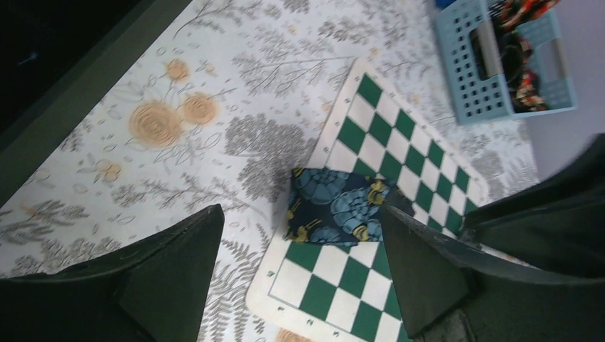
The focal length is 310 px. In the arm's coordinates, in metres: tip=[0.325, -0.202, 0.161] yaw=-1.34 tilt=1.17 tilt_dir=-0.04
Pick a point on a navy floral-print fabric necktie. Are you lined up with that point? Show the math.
Navy floral-print fabric necktie: at (337, 199)
Going straight down, the gripper lands at: (210, 225)
Offset right in the image: about 0.093 m
Offset up in the image: about 0.023 m
Image right, in the arm's axes = (cos(yaw), sin(yaw)) = (cos(-1.34), sin(-1.34)) = (0.229, -0.973)
Image up, in the arm's axes = (-sin(yaw), cos(yaw)) = (0.973, 0.229)
Move = offset right * image right + offset up * image up = 0.093 * (0.229, -0.973) + 0.023 * (0.973, 0.229) = (0.044, -0.085) m
New position = tip + move = (0.325, -0.202) + (0.044, -0.085) = (0.369, -0.287) m
Distance to move = sqrt(0.044^2 + (-0.085)^2) = 0.096 m
Lined up (within 0.02 m)? 0.096 >= 0.02, so no
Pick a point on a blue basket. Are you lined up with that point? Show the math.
Blue basket: at (479, 95)
Going straight down, the gripper lands at: (210, 225)
Offset right in the image: about 0.382 m
Offset up in the image: about 0.207 m
Image right, in the arm's axes = (cos(yaw), sin(yaw)) = (cos(-1.34), sin(-1.34)) = (0.229, -0.973)
Image up, in the arm's axes = (-sin(yaw), cos(yaw)) = (0.973, 0.229)
Move = offset right * image right + offset up * image up = 0.382 * (0.229, -0.973) + 0.207 * (0.973, 0.229) = (0.289, -0.324) m
New position = tip + move = (0.325, -0.202) + (0.289, -0.324) = (0.614, -0.526) m
Distance to move = sqrt(0.289^2 + (-0.324)^2) = 0.434 m
Lined up (within 0.02 m)? 0.434 >= 0.02, so no
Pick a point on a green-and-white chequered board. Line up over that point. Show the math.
Green-and-white chequered board: at (322, 293)
Going straight down, the gripper lands at: (210, 225)
Offset right in the image: about 0.122 m
Offset up in the image: about -0.067 m
Image right, in the arm's axes = (cos(yaw), sin(yaw)) = (cos(-1.34), sin(-1.34)) = (0.229, -0.973)
Image up, in the arm's axes = (-sin(yaw), cos(yaw)) = (0.973, 0.229)
Move = offset right * image right + offset up * image up = 0.122 * (0.229, -0.973) + (-0.067) * (0.973, 0.229) = (-0.037, -0.134) m
New position = tip + move = (0.325, -0.202) + (-0.037, -0.134) = (0.288, -0.336) m
Distance to move = sqrt((-0.037)^2 + (-0.134)^2) = 0.139 m
Lined up to begin with (within 0.02 m)? 0.139 >= 0.02, so no
